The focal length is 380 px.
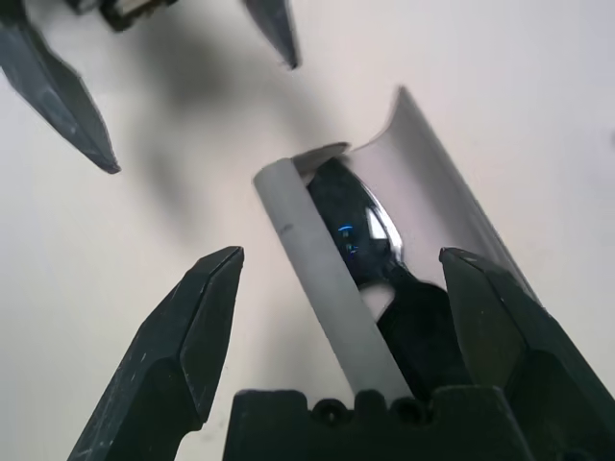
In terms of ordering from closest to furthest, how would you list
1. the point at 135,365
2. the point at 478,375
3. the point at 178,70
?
1. the point at 135,365
2. the point at 478,375
3. the point at 178,70

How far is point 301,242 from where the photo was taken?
0.611 ft

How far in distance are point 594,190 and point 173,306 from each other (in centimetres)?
25.5

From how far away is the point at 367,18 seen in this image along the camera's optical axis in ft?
0.835

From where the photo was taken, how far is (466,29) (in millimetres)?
258

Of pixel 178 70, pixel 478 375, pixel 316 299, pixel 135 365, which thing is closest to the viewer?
pixel 135 365

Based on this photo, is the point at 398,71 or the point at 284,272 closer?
the point at 284,272

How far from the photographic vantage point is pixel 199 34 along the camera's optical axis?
24.1 centimetres

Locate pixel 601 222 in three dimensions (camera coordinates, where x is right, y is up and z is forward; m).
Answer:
(0.178, 0.005, 0.224)

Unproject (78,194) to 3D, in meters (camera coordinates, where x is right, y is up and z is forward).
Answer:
(-0.123, 0.019, 0.204)

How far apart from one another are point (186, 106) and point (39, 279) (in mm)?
123

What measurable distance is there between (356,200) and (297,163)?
0.123 ft

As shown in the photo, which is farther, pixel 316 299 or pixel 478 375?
pixel 316 299

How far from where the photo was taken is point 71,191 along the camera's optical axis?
204 millimetres

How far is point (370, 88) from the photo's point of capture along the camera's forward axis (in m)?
0.238

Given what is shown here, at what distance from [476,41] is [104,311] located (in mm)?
284

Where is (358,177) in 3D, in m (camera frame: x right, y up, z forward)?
(0.032, 0.030, 0.217)

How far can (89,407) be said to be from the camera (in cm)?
17.4

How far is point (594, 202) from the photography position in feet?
0.746

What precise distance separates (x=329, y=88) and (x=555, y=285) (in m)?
0.176

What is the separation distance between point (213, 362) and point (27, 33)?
0.123 metres

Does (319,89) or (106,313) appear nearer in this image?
(106,313)

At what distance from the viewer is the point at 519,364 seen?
7.9cm
